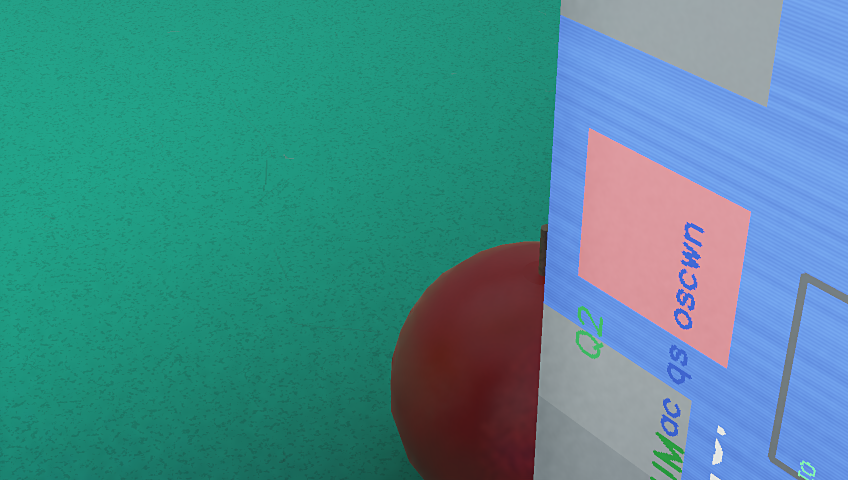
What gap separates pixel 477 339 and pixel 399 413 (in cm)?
2.5

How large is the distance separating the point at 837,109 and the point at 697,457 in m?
0.055

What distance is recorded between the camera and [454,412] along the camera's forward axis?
247 mm

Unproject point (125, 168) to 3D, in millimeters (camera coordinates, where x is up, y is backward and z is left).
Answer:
(21, -401, 89)

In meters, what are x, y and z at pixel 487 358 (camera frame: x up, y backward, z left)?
(-0.022, -0.245, -0.012)

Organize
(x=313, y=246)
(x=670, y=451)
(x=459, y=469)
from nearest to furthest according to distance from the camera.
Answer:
(x=670, y=451), (x=459, y=469), (x=313, y=246)

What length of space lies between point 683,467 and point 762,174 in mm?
46

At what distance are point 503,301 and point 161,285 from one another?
12.9cm

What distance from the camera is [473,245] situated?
366 mm

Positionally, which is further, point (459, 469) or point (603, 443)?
point (459, 469)

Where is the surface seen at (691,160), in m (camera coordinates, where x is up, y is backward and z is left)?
(0.009, -0.152, -0.030)

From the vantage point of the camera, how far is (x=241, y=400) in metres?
0.310

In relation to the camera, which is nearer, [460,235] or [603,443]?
[603,443]

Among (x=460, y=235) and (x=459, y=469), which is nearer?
(x=459, y=469)

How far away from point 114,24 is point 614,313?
358 mm

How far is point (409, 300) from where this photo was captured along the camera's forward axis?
34.4cm

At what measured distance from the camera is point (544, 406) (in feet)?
0.632

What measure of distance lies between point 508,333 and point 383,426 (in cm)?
6.7

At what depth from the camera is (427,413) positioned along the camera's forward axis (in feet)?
0.825

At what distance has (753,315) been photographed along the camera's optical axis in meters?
0.153

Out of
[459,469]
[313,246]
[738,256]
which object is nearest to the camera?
[738,256]

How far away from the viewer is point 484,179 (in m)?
0.396

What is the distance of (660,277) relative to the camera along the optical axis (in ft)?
0.535
